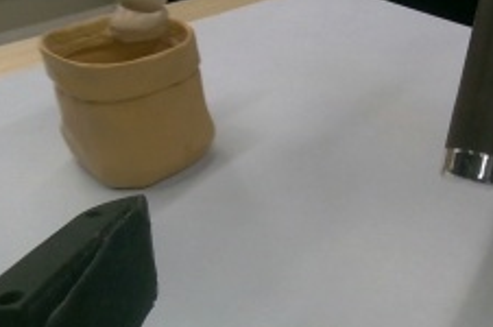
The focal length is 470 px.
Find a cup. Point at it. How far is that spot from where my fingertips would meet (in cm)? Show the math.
Where the fingertips would meet: at (360, 213), depth ≈ 11.2 cm
Cup: at (131, 105), depth ≈ 23.3 cm
Ahead = object depth - fingertip depth = 23.3 - 11.2 = 12.1 cm
Right of the fingertips ≈ -10.1 cm
Down from the fingertips ≈ -4.6 cm
Straight-line distance = √(ahead² + right² + down²) = √(12.1² + (-10.1)² + (-4.6)²) = 16.4 cm
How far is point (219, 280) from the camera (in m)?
0.222
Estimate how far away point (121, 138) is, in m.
0.242
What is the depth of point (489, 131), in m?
0.144
